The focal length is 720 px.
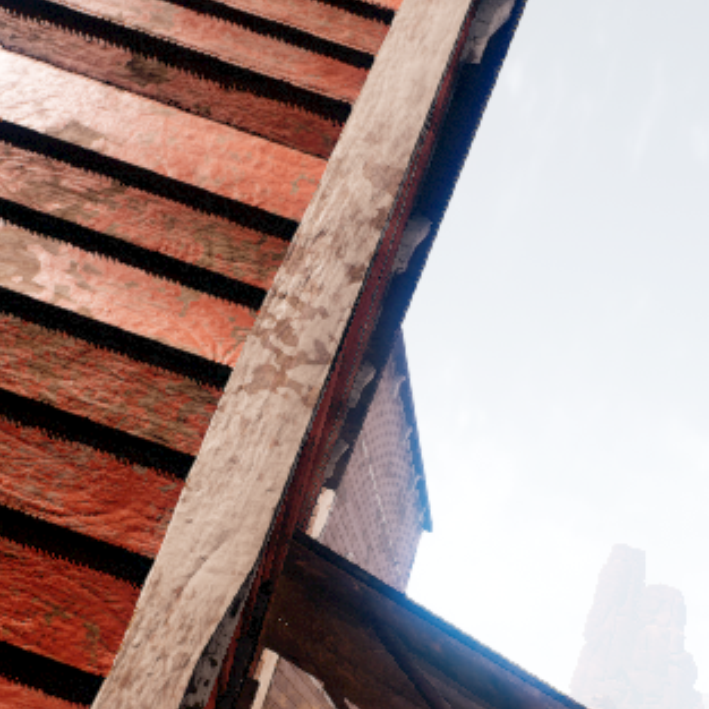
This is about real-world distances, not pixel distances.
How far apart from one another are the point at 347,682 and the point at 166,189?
5044 mm

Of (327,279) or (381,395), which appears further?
(381,395)

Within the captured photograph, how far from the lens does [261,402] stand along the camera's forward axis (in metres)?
1.44

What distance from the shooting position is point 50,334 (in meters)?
1.47

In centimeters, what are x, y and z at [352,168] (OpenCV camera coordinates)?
(-1, -43, 184)

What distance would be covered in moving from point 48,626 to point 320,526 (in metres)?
10.7

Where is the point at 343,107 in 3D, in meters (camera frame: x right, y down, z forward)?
(-0.04, -0.62, 1.99)

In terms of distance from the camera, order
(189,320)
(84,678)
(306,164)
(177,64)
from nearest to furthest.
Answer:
1. (84,678)
2. (189,320)
3. (306,164)
4. (177,64)

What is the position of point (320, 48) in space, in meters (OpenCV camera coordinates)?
(-0.10, -0.81, 2.13)

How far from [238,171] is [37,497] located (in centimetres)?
91

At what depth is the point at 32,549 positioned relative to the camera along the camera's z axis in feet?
3.99

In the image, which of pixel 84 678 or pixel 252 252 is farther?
pixel 252 252

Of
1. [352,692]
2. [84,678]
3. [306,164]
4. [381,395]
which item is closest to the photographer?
[84,678]

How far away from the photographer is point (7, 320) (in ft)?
4.82

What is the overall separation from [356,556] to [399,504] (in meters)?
3.26

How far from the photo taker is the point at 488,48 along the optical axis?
192 inches

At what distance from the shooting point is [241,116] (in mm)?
1924

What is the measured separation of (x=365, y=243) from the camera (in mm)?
1731

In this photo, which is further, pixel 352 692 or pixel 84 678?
pixel 352 692

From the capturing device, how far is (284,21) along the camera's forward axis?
2.13 metres

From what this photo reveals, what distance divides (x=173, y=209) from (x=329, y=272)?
391 mm

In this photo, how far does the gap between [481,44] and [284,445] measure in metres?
3.56

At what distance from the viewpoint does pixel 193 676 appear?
1126mm
